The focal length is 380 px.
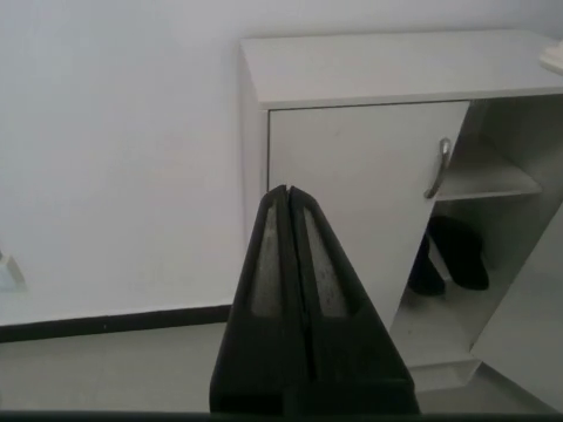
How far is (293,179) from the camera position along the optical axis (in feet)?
1.458

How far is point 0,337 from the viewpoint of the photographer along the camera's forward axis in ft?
2.958

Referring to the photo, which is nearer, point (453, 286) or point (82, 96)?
point (82, 96)

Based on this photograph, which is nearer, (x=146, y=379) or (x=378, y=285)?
(x=378, y=285)

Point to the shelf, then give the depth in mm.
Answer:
(483, 182), 642 mm

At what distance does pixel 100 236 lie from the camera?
77.9 cm

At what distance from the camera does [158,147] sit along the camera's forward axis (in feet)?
2.244

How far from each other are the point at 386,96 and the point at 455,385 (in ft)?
2.687

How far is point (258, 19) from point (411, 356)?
73.1cm

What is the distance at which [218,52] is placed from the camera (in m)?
0.607

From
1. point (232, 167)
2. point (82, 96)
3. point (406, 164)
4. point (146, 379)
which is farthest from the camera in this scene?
point (146, 379)

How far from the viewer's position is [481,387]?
94.2 centimetres

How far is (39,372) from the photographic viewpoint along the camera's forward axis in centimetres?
87.8

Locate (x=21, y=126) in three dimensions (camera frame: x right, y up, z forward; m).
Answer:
(-0.438, 0.144, 0.615)

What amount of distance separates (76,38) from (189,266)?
0.513 m

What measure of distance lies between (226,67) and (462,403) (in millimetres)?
903

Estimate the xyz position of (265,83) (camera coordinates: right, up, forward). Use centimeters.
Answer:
(-1.8, 13.9, 41.9)

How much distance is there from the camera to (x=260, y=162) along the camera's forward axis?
0.421 m
